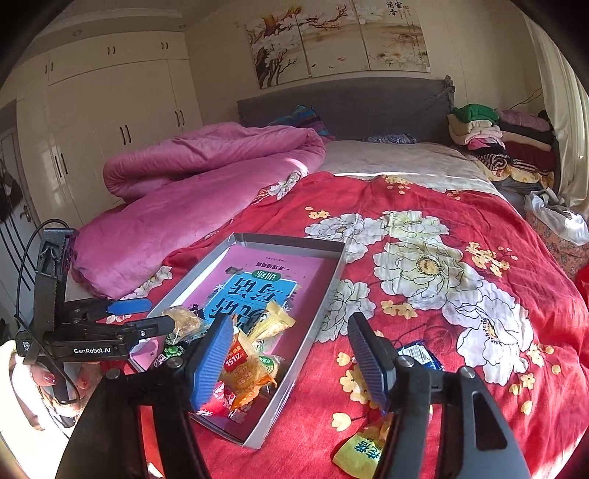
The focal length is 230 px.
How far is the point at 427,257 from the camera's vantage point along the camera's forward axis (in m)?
0.308

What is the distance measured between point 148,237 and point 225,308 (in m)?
0.257

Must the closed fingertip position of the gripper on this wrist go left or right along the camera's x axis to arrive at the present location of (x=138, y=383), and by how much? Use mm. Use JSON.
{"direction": "left", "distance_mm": 62}

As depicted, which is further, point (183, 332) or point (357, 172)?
point (357, 172)

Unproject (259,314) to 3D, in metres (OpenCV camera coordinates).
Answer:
(-0.043, 0.074, 0.288)

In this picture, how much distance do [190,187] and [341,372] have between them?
2.086ft

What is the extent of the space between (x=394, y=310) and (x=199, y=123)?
122.55 inches

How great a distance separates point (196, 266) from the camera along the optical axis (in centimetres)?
35.7

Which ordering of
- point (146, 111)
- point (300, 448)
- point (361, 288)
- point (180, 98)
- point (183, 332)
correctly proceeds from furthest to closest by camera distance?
point (180, 98) → point (146, 111) → point (361, 288) → point (183, 332) → point (300, 448)

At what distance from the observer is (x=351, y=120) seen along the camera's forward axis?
167.1 centimetres

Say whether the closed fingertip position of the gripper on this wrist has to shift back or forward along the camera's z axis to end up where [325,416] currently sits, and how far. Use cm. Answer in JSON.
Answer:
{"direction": "forward", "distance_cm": 3.8}

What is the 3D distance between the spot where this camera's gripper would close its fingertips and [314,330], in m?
0.118

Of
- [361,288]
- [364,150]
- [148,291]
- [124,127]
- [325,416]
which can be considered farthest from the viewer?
[124,127]

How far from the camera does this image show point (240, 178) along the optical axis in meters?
0.647

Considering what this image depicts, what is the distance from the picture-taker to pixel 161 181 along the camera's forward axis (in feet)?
2.394

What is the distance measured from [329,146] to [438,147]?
31.37 inches

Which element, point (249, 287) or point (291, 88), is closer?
point (249, 287)

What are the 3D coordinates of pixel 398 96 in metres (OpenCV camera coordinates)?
(0.892, -1.359, 1.387)

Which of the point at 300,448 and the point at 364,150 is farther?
the point at 364,150

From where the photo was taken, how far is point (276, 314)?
25.6 centimetres

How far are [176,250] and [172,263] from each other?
31 millimetres

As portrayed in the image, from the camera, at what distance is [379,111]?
1.527 meters

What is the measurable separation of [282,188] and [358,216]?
27.8cm

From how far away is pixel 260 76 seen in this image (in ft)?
6.122

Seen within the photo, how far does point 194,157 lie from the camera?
0.711 metres

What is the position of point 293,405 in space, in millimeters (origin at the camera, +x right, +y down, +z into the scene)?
(2, 143, 185)

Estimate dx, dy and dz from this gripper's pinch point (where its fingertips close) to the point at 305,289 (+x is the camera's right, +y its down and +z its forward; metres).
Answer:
(0.017, 0.008, 0.184)
